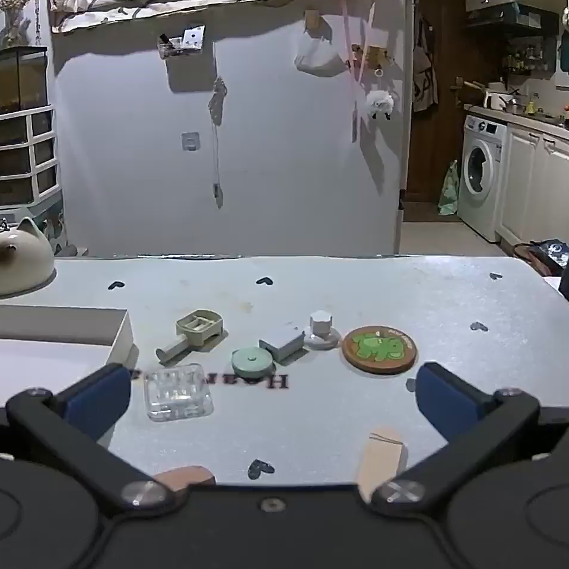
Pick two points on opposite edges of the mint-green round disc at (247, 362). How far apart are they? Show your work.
Real size ≈ 4.8 cm
Edge pixels: (231, 362), (273, 362)
Apparent size = 273 - 231 = 42 px
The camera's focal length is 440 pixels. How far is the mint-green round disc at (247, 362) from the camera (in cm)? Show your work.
Depth = focal length * real size / apparent size = 440 * 4.8 / 42 = 50.3 cm
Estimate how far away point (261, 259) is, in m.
0.792
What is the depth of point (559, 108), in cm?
233.6
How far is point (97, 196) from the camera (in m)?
1.352
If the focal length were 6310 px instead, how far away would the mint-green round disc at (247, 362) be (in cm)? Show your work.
Depth = focal length * real size / apparent size = 6310 * 4.8 / 42 = 721.1 cm
